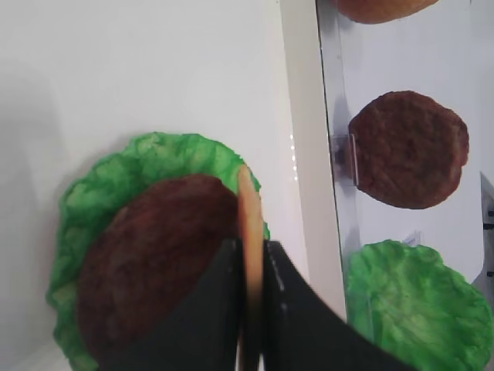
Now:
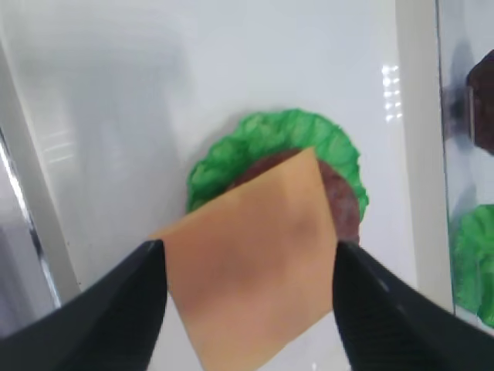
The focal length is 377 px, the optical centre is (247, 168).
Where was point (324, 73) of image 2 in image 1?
[224, 104]
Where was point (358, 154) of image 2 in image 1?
[259, 186]
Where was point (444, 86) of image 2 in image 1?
[330, 133]
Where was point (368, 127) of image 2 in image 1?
[266, 164]
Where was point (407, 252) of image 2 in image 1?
hidden
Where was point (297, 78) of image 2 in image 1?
[197, 106]
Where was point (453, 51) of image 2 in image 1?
[336, 102]
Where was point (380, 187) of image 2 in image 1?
[278, 225]
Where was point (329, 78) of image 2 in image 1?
[229, 110]
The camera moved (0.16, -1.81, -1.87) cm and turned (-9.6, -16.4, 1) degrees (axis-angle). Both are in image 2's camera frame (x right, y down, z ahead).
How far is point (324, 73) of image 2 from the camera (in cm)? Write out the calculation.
Same point in image 1: (224, 104)
Lens distortion: small
Corrected for the turn = (224, 104) rotated by (9.6, 16.4, -1) degrees = (333, 33)
Disparity in y = 33 - 73 = -40 px
Pixels from centre = 33 - 168 = -135 px
Depth = (focal length × move down - pixels from centre × move ahead) / disparity = (377 × (-1.81) - (-135) × (-1.87)) / (-40) = (-682.37 - 252.45) / (-40) = -934.82 / (-40) = 23.4 cm
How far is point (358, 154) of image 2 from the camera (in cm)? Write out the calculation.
Same point in image 1: (259, 186)
Lens distortion: small
Corrected for the turn = (259, 186) rotated by (9.6, 16.4, -1) degrees = (372, 120)
Disparity in y = 120 - 154 = -34 px
Pixels from centre = 120 - 168 = -48 px
Depth = (focal length × move down - pixels from centre × move ahead) / disparity = (377 × (-1.81) - (-48) × (-1.87)) / (-34) = (-682.37 - 89.76) / (-34) = -772.13 / (-34) = 22.7 cm
